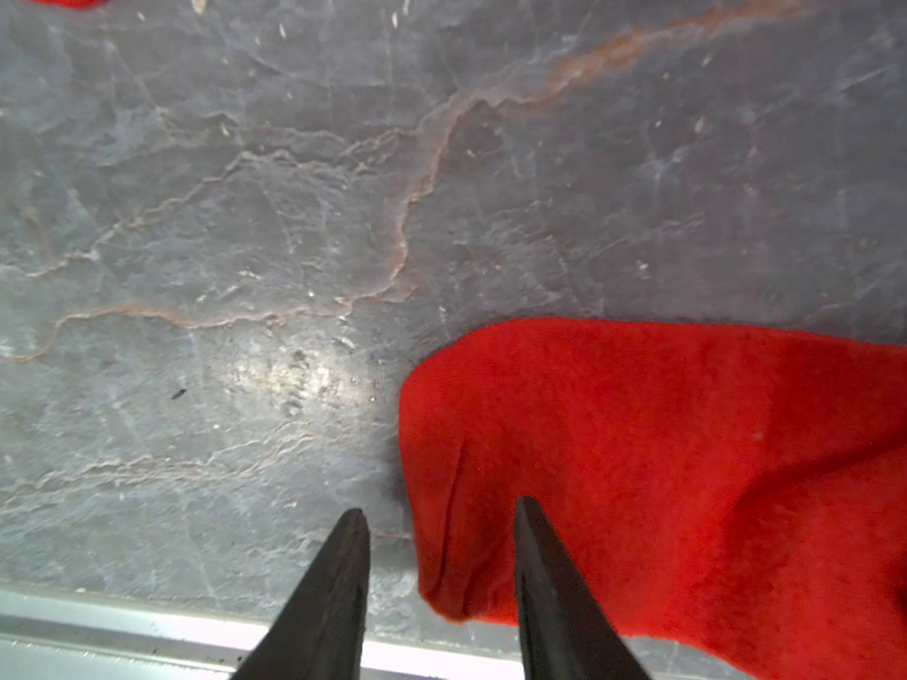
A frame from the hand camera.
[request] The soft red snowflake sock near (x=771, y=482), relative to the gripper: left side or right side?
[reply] Compared with the jaws, the soft red snowflake sock near (x=771, y=482) is off to the right.
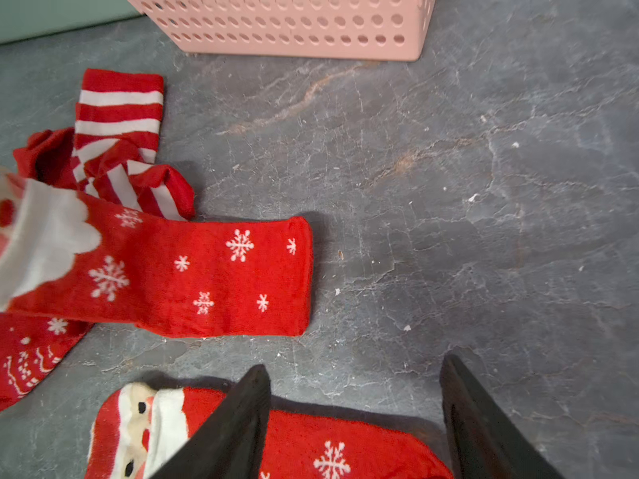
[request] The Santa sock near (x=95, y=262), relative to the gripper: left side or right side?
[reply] Compared with the jaws, the Santa sock near (x=95, y=262) is off to the left.
